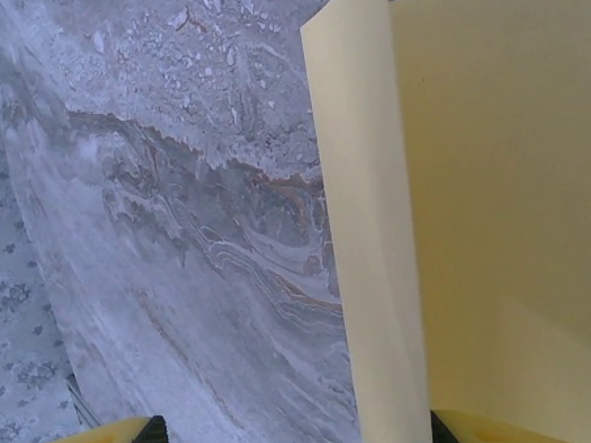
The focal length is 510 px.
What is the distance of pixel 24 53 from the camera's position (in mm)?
356

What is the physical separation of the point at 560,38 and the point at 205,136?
0.443ft

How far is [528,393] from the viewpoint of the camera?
0.382ft

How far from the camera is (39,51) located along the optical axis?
0.330 m

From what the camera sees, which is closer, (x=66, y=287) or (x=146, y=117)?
(x=146, y=117)

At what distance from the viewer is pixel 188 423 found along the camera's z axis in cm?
32.6

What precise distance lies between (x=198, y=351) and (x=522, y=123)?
0.217 meters

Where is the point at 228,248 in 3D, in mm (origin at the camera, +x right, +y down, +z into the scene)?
(-28, 11, 211)

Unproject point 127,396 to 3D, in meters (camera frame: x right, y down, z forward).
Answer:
(-0.146, 0.152, 0.434)

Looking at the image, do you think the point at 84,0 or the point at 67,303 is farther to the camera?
the point at 67,303

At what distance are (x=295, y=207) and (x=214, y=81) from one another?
0.056m

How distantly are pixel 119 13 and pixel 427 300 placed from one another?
183mm

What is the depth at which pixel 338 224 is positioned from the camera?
149 mm

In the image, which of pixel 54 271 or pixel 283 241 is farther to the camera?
pixel 54 271

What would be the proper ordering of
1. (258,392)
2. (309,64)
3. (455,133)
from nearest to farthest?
(455,133) < (309,64) < (258,392)

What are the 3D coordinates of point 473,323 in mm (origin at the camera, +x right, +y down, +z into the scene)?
(43, 24, 122)

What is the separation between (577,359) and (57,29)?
0.305 metres

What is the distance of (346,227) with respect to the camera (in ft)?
0.480

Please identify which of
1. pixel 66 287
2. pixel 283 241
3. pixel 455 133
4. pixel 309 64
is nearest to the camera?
pixel 455 133

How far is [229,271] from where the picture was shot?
0.216 m

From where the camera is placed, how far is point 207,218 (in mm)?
218

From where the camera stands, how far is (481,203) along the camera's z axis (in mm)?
112

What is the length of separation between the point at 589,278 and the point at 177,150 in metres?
0.168
